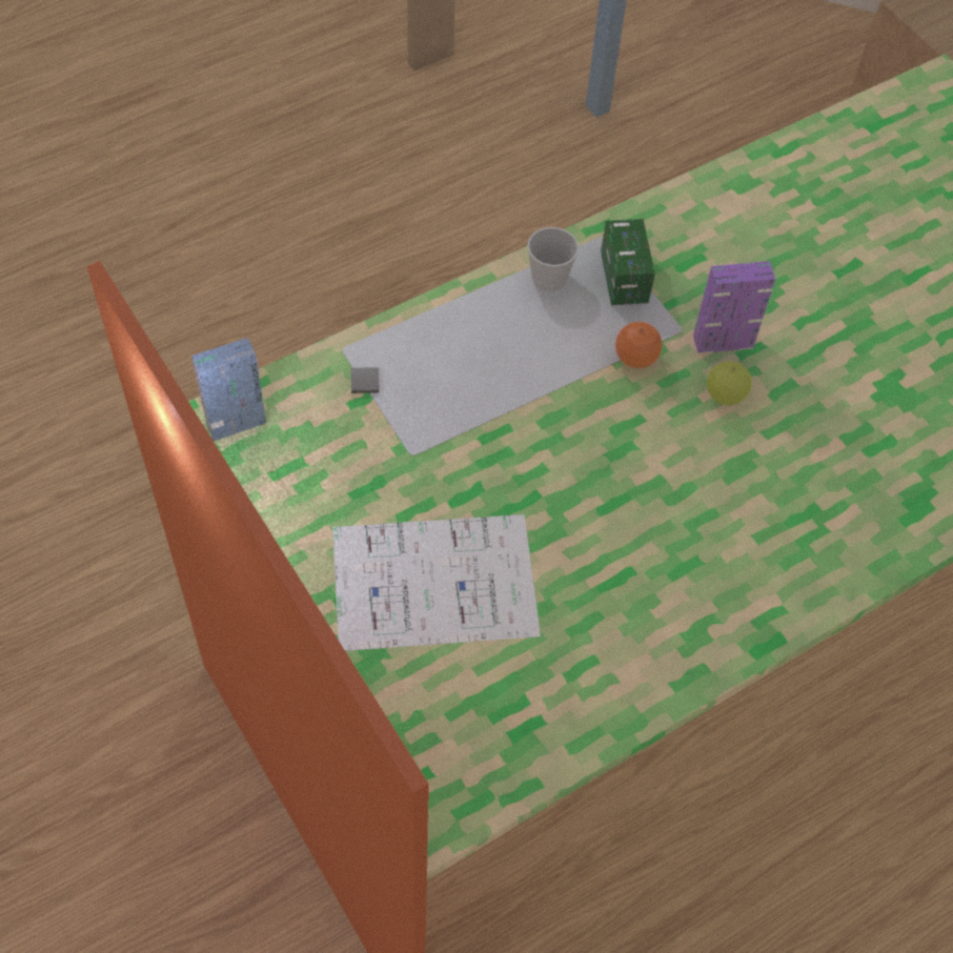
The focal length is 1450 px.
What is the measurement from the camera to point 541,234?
246.6 centimetres

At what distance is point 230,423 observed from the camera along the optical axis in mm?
2286

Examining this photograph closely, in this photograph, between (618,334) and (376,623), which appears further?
(618,334)

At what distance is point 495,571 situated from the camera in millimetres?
2200

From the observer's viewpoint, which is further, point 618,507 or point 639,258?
point 639,258

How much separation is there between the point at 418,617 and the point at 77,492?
57.10 inches

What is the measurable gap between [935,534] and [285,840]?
1431 mm

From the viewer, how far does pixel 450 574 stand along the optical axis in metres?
2.194

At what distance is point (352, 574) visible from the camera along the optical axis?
2189 mm

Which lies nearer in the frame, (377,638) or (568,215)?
(377,638)

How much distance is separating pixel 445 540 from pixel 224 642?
0.570 meters

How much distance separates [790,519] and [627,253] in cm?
53.0

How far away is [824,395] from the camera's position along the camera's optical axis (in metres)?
2.398

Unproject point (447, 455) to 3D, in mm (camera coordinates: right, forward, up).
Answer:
(-46, 2309, 34)

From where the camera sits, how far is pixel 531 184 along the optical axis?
3.890 m

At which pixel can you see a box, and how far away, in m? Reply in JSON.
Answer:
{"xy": [230, 389], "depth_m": 2.215}

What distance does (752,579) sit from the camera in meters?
2.208

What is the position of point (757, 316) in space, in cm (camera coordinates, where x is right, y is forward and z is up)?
(45.9, 236.9, 26.1)
